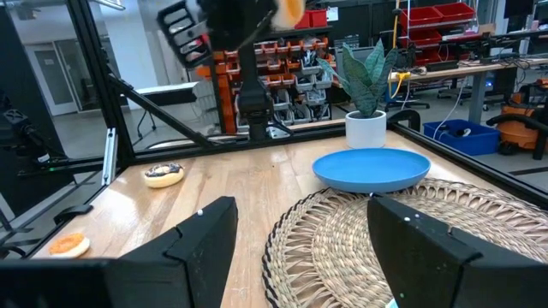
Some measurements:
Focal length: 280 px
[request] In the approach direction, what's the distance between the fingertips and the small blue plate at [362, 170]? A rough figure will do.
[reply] roughly 0.38m
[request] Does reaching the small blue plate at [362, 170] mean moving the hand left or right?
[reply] right
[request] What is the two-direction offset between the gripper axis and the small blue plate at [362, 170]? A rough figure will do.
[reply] right 0.15m; down 0.15m
